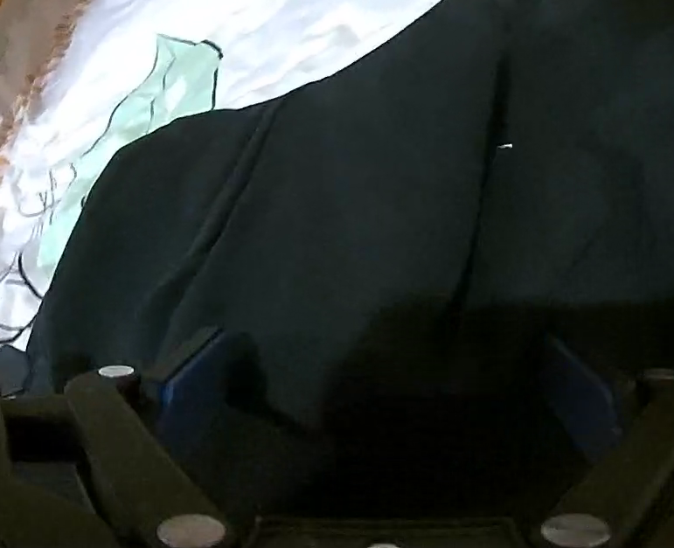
Prompt: Tell me the distance from the camera to the surface at <7, 338>. Roughly is fine. Tell me briefly.
Response: Roughly 436 millimeters.

Prompt: What's the range from the camera to the surface at <39, 239>? Roughly is fine. Answer in a sentence.
Response: The camera is 505 millimeters from the surface at <39, 239>.

Prompt: How far does the surface at <108, 124> lie from the point of view of this shot? Roughly is fine. Tell me briefly.
Response: About 553 millimeters.

